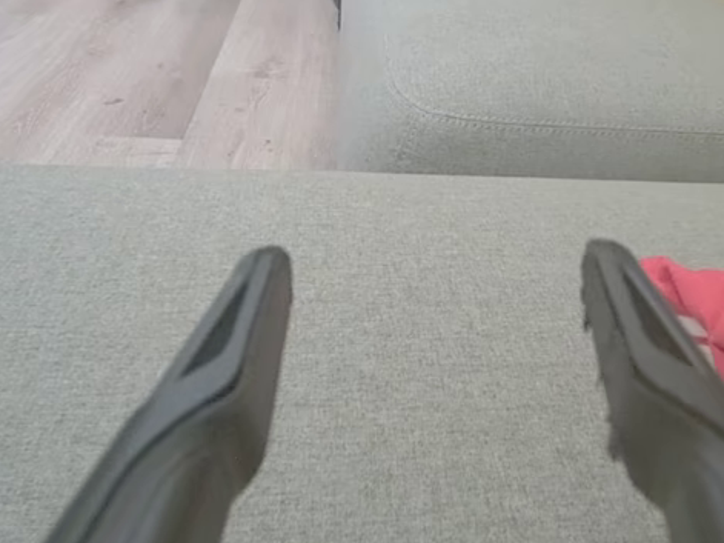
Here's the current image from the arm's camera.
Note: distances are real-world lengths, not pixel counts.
Prompt: Next, the distance between the point at x=97, y=193 and the point at x=681, y=380. Tell me briefly.
Response: Close to 399 mm.

Prompt: Does the point at x=591, y=160 or the point at x=97, y=193 sit farther from the camera? Answer in a sentence.
Response: The point at x=591, y=160 sits farther back.

Prompt: Which of the two, the point at x=521, y=497 or the point at x=132, y=245, is further from the camera? Tell me briefly.
Response: the point at x=132, y=245

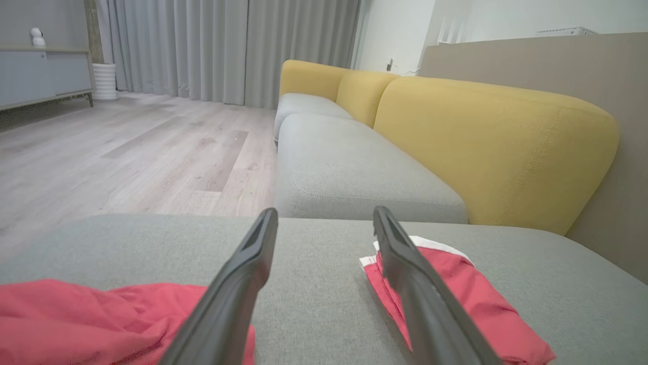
Prompt: Next, the distance between the point at x=244, y=121 and the point at x=195, y=126. Tell me briefly.
Response: Close to 564 mm.

Prompt: Does the point at x=575, y=49 or the point at x=498, y=81 sit farther from the camera? Answer in a sentence.
Response: The point at x=498, y=81 sits farther back.

Prompt: Which of the two, the point at x=111, y=260 or the point at x=116, y=173, is further from the camera? Tell me briefly.
Response: the point at x=116, y=173

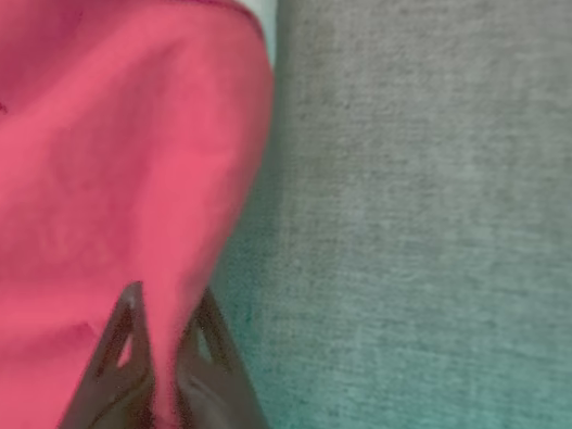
Prompt: Next, the distance between the point at x=538, y=398 and the point at x=265, y=278. Tell me briefly.
Response: Close to 52 mm.

Prompt: Does the point at x=50, y=164 or the point at x=358, y=114 sit farther from the camera? Answer in a sentence.
Response: The point at x=358, y=114 sits farther back.

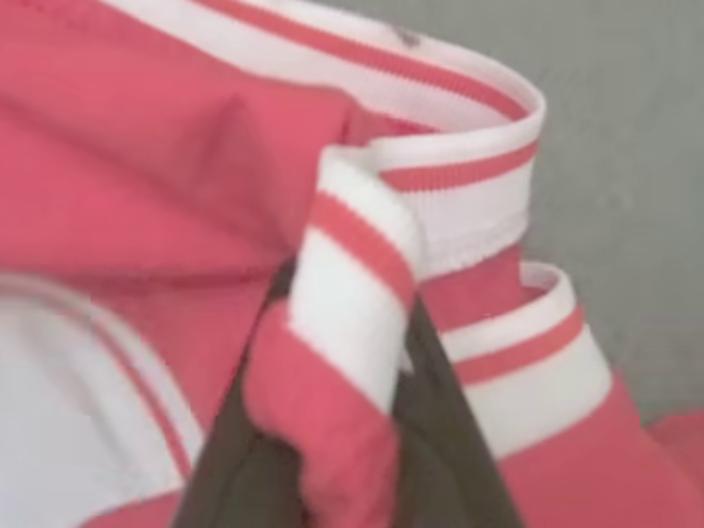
Prompt: Next, the distance between the point at x=28, y=355 and the point at x=50, y=114. Tell me briefly.
Response: Close to 46 mm.

Prompt: Does the point at x=28, y=355 or the point at x=643, y=85 sit farther from the camera? Answer in a sentence.
Response: The point at x=643, y=85 sits farther back.

